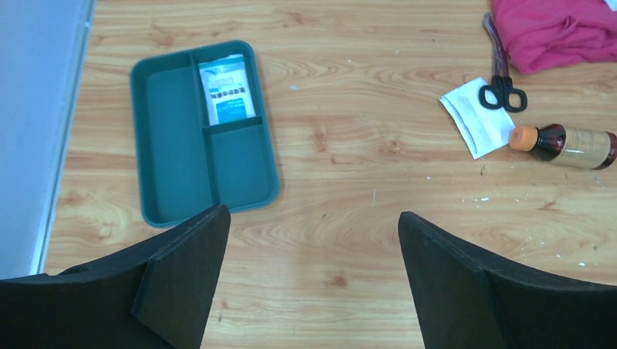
<question>Tell me if the blue-and-white packet is further right than the fingers.</question>
<answer>no</answer>
<question>How far forward is the flat shallow dark-teal plastic tray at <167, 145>, measured from the fingertips along where the gripper points?</question>
<answer>0.197 meters</answer>
<question>How much more forward travel do the fingers need to be level with the blue-and-white packet?</question>
<answer>0.260 meters</answer>
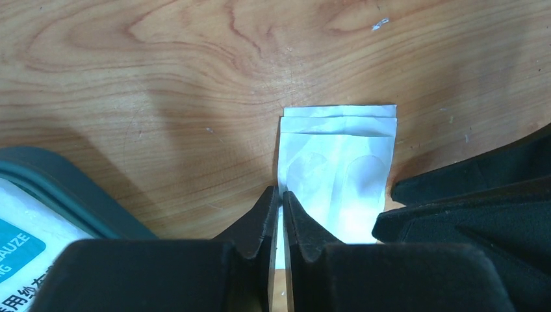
<question>Tell me if the flat white paper packets at <338, 175> is further right than the fingers.</question>
<answer>yes</answer>
<question>How far forward is the flat white paper packets at <338, 175>, measured from the fingertips along where the gripper points?</question>
<answer>0.010 meters</answer>
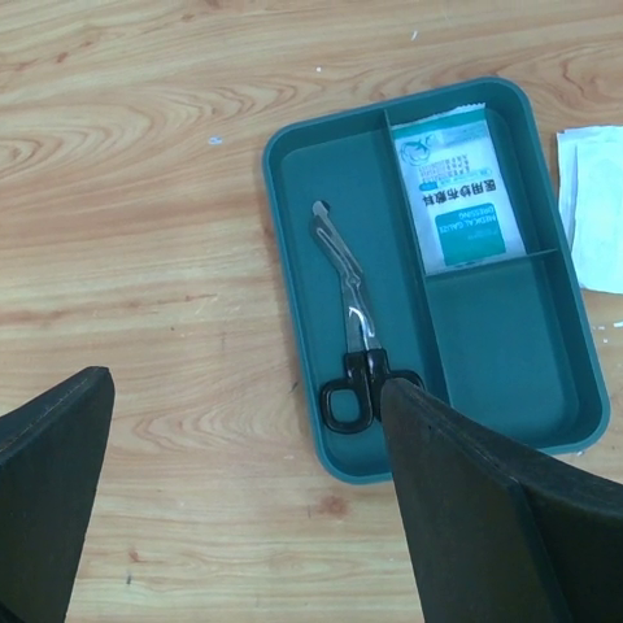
<question>Tell me if the dark-teal tray at <492, 336> is further right than the fingers.</question>
<answer>yes</answer>
<question>How far forward is the printed packet at <454, 188>, measured from the fingertips along where the gripper points?</question>
<answer>0.197 meters</answer>
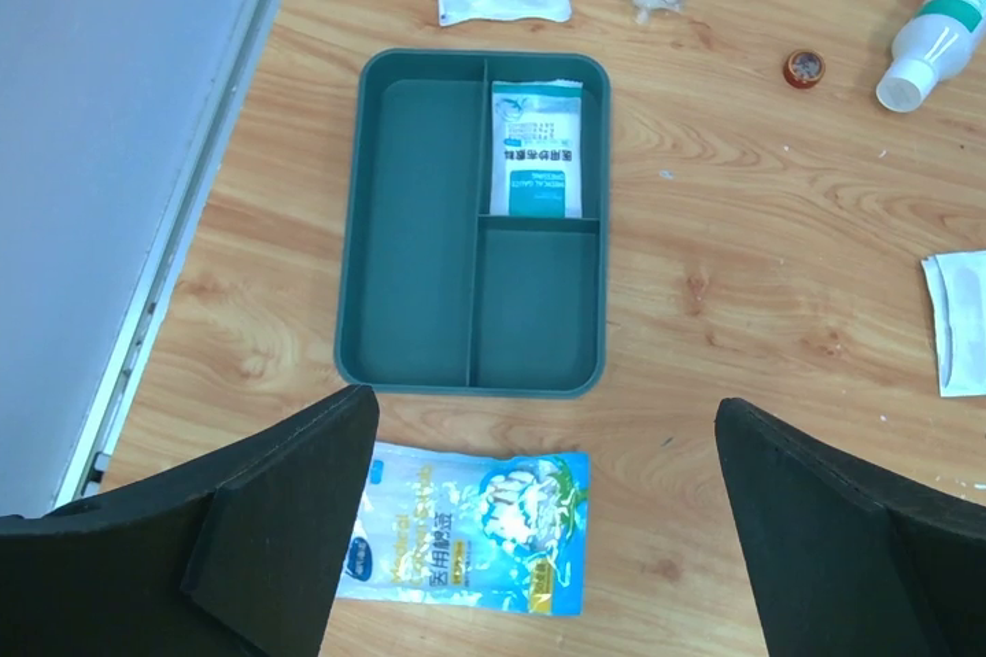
<question>Tell me if the white packet is further right than the fingers.</question>
<answer>no</answer>
<question>How far forward is the white packet, measured from the fingertips along where the gripper points?</question>
<answer>0.258 meters</answer>
